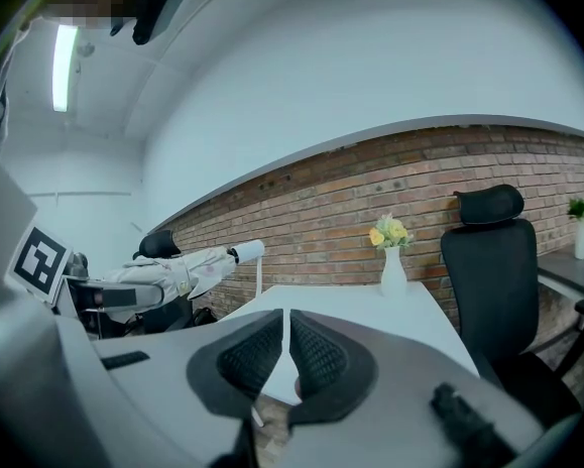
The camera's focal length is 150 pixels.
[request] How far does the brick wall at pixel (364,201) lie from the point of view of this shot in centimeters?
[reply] 68.6
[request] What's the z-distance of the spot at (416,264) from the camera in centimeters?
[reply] 59.7
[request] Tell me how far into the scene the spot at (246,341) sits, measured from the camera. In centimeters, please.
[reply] 6.7
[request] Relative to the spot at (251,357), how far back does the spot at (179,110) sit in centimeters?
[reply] 116.3
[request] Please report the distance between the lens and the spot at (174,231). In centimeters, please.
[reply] 160.1
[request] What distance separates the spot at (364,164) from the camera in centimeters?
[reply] 66.8
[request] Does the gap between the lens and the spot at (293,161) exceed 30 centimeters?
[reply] Yep.
